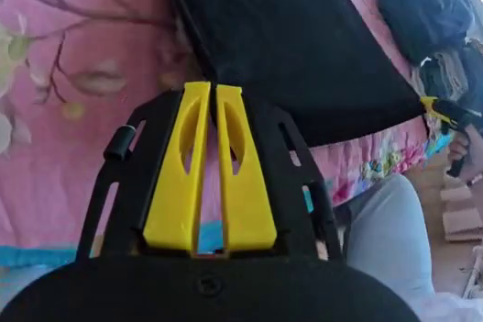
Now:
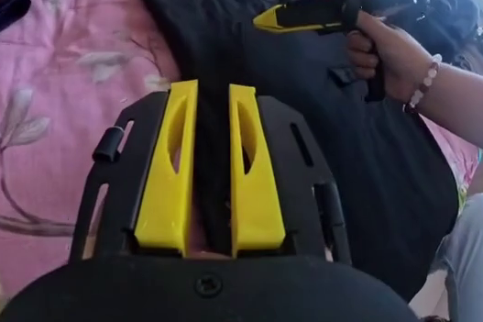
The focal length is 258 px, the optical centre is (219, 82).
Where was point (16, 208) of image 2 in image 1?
out of view
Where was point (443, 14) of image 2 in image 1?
[432, 8]
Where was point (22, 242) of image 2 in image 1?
[47, 10]
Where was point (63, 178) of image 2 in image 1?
out of view
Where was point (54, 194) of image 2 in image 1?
out of view
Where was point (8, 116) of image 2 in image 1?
out of view
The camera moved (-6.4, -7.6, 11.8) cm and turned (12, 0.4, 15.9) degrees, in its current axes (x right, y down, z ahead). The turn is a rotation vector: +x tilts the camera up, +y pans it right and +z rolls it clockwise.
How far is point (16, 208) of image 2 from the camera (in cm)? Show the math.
Match in image 1: out of view, so can't triangulate
Estimated depth ≈ 12.5 cm
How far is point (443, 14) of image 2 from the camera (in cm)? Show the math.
Match in image 1: (432, 8)
Lens distortion: too large to triangulate
Estimated depth ≈ 60.1 cm
